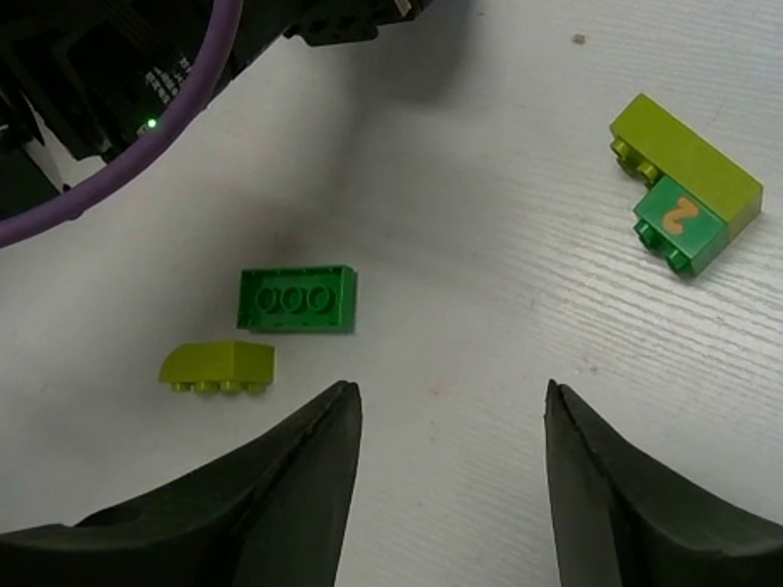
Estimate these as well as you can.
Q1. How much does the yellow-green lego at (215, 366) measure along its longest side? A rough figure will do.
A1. 6 cm

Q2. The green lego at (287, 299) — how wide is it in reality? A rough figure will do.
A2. 3 cm

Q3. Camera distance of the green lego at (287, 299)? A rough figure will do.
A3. 35 cm

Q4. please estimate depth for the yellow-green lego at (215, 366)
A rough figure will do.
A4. 33 cm

